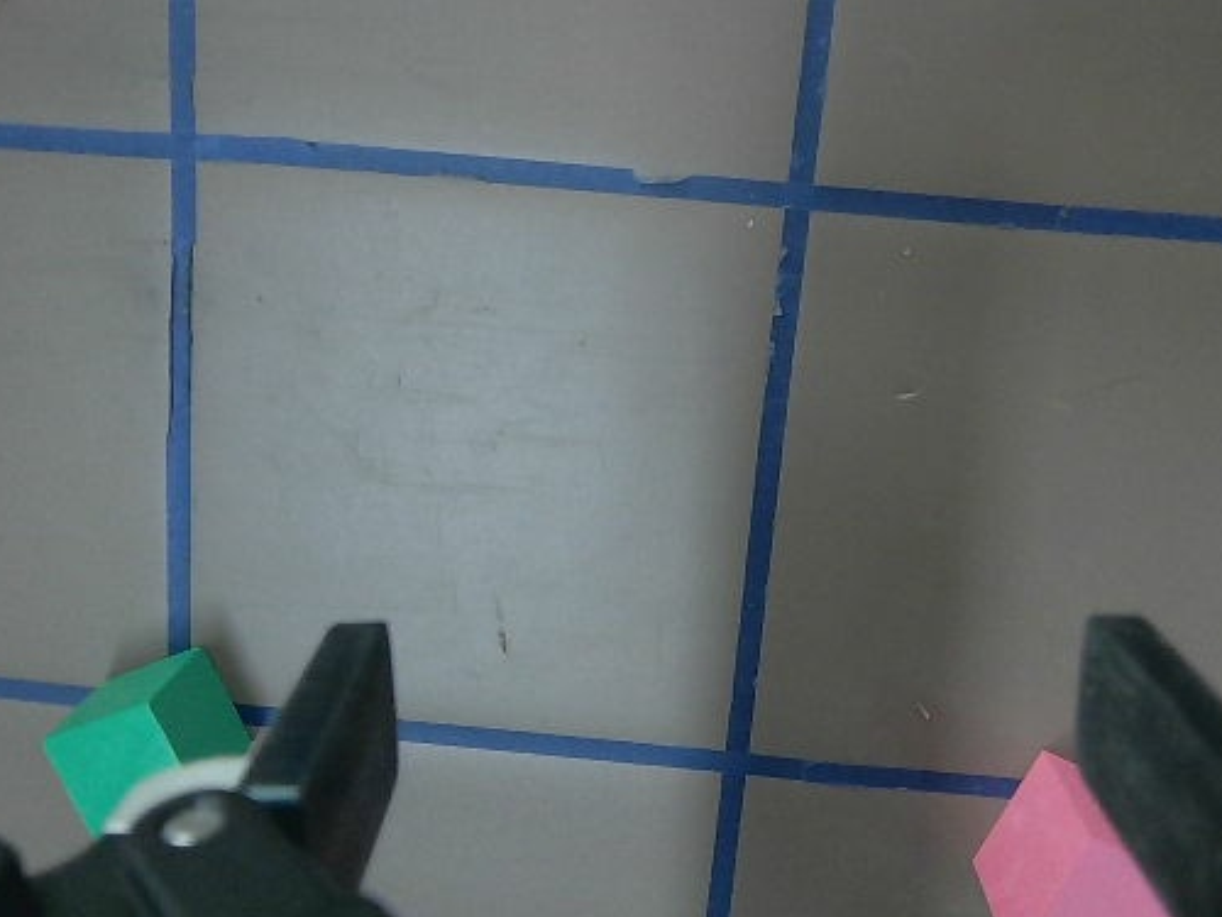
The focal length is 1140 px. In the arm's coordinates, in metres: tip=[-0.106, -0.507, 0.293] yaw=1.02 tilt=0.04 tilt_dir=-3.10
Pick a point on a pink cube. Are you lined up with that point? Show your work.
Pink cube: at (1064, 883)
Where the gripper would land: (717, 339)
Gap right in the image ≈ 0.121 m
Gap up in the image ≈ -0.188 m
Image right, in the arm's axes = (cos(yaw), sin(yaw)) = (cos(1.02), sin(1.02)) = (0.523, 0.852)
Image up, in the arm's axes = (-sin(yaw), cos(yaw)) = (-0.852, 0.523)
Move = gap right * image right + gap up * image up = 0.121 * (0.523, 0.852) + (-0.188) * (-0.852, 0.523) = (0.223, 0.005) m
Target = tip + move = (-0.106, -0.507) + (0.223, 0.005) = (0.117, -0.502) m
Distance to move = sqrt(0.223^2 + 0.005^2) = 0.223 m
Lined up (within 0.02 m)? 0.223 >= 0.02, so no
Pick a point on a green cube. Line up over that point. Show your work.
Green cube: at (169, 712)
Where the gripper would land: (717, 339)
Gap right in the image ≈ -0.208 m
Gap up in the image ≈ -0.135 m
Image right, in the arm's axes = (cos(yaw), sin(yaw)) = (cos(1.02), sin(1.02)) = (0.523, 0.852)
Image up, in the arm's axes = (-sin(yaw), cos(yaw)) = (-0.852, 0.523)
Move = gap right * image right + gap up * image up = -0.208 * (0.523, 0.852) + (-0.135) * (-0.852, 0.523) = (0.006, -0.248) m
Target = tip + move = (-0.106, -0.507) + (0.006, -0.248) = (-0.100, -0.755) m
Distance to move = sqrt(0.006^2 + (-0.248)^2) = 0.248 m
Lined up already (within 0.02 m)? 0.248 >= 0.02, so no
